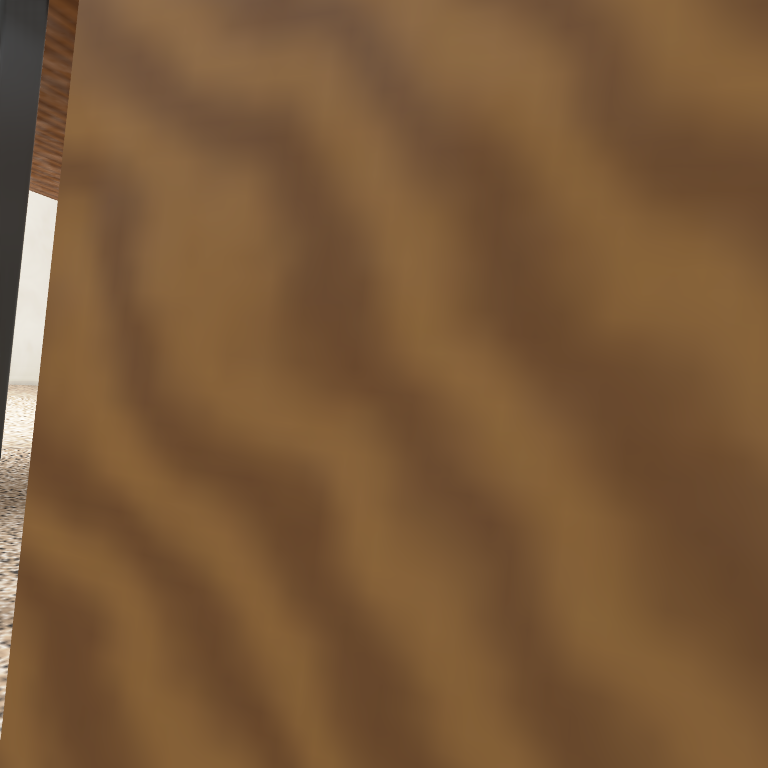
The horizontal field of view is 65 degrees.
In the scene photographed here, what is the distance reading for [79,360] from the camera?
0.450ft

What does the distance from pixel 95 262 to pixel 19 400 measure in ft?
11.715

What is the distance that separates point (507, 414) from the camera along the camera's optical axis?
102mm

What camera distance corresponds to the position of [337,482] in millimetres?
113

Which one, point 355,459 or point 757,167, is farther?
point 355,459

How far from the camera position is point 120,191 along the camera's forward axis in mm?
135

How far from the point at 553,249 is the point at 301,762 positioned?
105 millimetres

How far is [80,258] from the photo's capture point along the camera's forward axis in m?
0.138

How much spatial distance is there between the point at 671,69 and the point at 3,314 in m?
0.714

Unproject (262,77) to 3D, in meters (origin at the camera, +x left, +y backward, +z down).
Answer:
(0.025, -0.122, -0.063)

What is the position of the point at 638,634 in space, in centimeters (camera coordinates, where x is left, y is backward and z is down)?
(-4.0, -9.3, 3.9)

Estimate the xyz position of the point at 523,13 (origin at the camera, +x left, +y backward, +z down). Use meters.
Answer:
(-0.024, -0.104, -0.064)

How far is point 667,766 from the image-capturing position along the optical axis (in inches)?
3.59

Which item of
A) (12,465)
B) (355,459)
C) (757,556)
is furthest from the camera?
(12,465)

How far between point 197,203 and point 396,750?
4.47 inches

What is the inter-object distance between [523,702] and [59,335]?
0.408 feet

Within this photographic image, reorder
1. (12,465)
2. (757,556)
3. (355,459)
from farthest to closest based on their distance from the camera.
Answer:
(12,465) → (355,459) → (757,556)

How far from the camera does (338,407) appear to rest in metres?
0.113

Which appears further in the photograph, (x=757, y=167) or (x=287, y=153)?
(x=287, y=153)

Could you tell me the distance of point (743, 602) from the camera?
0.089 m

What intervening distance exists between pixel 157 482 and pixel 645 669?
0.098 metres

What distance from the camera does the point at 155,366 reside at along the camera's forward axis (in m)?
0.129
